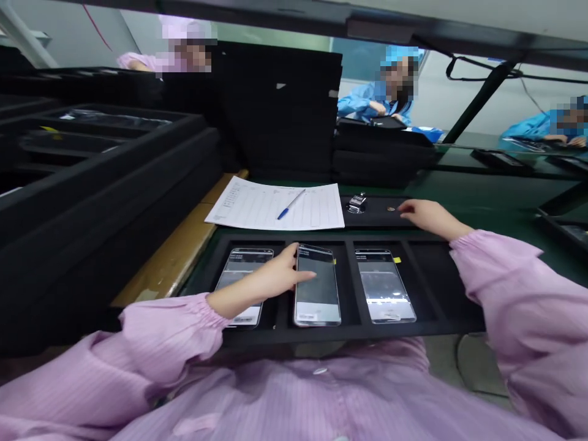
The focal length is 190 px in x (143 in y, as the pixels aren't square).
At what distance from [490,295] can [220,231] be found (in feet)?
1.528

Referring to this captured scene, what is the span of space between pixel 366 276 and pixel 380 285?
30 mm

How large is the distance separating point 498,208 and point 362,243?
47.8cm

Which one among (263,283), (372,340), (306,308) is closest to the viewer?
(263,283)

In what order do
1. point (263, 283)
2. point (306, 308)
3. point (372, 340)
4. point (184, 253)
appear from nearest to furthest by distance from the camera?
point (263, 283) → point (306, 308) → point (184, 253) → point (372, 340)

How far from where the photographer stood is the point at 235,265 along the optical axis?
356 millimetres

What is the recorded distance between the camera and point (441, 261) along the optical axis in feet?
1.075

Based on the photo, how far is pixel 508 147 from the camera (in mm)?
1244

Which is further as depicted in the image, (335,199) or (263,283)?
(335,199)

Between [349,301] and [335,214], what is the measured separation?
243mm

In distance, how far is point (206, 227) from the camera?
42.5cm

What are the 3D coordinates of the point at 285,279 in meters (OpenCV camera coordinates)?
(-0.010, 0.100, 0.255)

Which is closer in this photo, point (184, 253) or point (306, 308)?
point (306, 308)

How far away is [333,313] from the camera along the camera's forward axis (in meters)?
0.282

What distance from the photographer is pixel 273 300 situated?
29.3cm

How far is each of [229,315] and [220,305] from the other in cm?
2.0

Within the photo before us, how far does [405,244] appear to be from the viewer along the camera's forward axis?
372mm

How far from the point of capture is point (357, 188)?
1.970ft

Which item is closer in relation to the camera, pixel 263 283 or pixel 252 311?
pixel 263 283

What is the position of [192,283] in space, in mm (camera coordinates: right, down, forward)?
(-166, 138, 354)

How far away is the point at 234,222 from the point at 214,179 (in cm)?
19.3

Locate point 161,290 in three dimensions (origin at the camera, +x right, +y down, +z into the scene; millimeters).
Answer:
(-198, 141, 331)

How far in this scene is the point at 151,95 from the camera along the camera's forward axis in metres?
0.736
